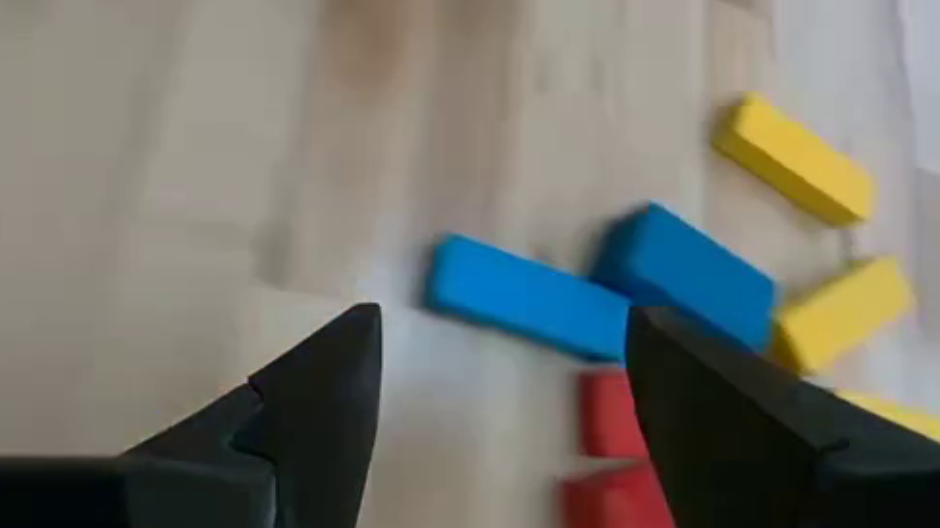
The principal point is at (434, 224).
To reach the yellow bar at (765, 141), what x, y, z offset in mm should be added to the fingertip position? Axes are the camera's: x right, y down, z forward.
(129, -55, 162)

